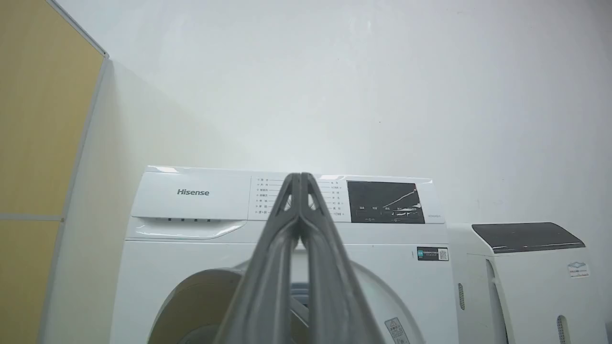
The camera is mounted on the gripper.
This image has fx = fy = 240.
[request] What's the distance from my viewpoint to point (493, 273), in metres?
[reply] 0.642 metres or so.
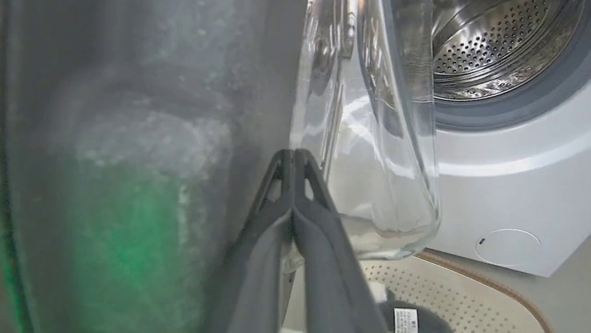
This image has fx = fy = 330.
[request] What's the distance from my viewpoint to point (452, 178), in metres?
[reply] 0.573 metres or so.
